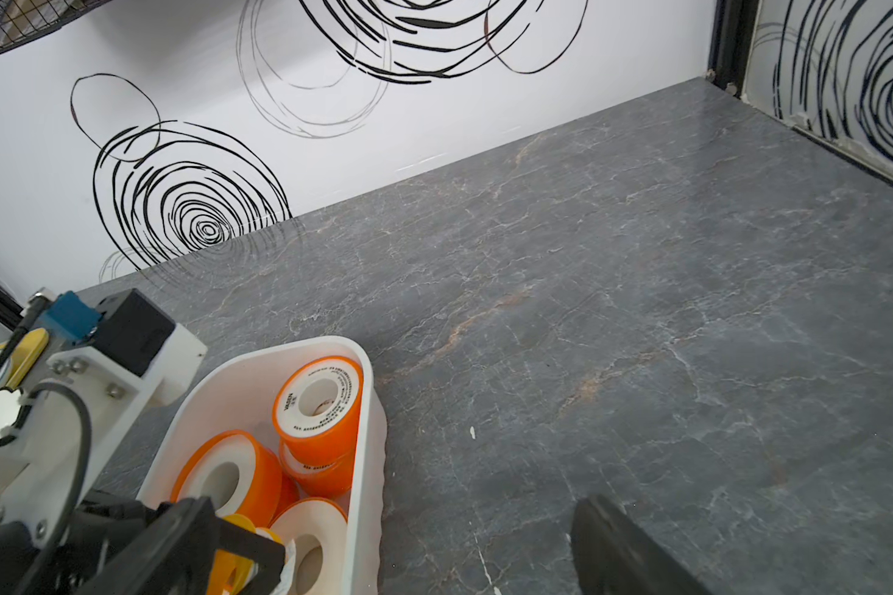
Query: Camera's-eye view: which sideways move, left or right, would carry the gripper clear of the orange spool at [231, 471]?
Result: right
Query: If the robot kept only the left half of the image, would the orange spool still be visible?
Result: yes
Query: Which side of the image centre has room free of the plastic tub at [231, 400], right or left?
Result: right
